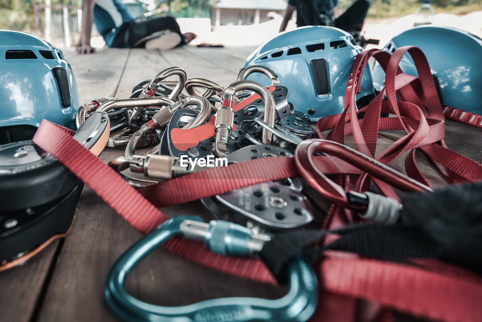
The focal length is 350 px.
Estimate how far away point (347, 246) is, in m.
0.215
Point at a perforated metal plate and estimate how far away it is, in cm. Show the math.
Pixel: (263, 197)
Edges: (202, 199), (311, 209)
Size in pixels = sqrt((311 - 202)**2 + (209 - 199)**2) = 109 px
Physical size ~ 8.4 cm
Distance from the camera = focal length * physical size / size in pixels = 350 * 8.4 / 109 = 27.0 cm
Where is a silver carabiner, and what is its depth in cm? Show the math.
Pixel: (165, 119)
Edges: (125, 149), (207, 101)
Size in pixels = sqrt((207 - 125)**2 + (149 - 101)**2) = 95 px
Physical size ~ 10.7 cm
Distance from the camera = focal length * physical size / size in pixels = 350 * 10.7 / 95 = 39.4 cm
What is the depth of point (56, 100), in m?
0.430
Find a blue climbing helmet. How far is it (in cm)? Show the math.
Pixel: (313, 68)
Edges: (257, 48), (373, 90)
Size in pixels = sqrt((373 - 257)**2 + (90 - 48)**2) = 123 px
Physical size ~ 19.6 cm
Distance from the camera = focal length * physical size / size in pixels = 350 * 19.6 / 123 = 55.8 cm
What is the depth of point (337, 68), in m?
0.549
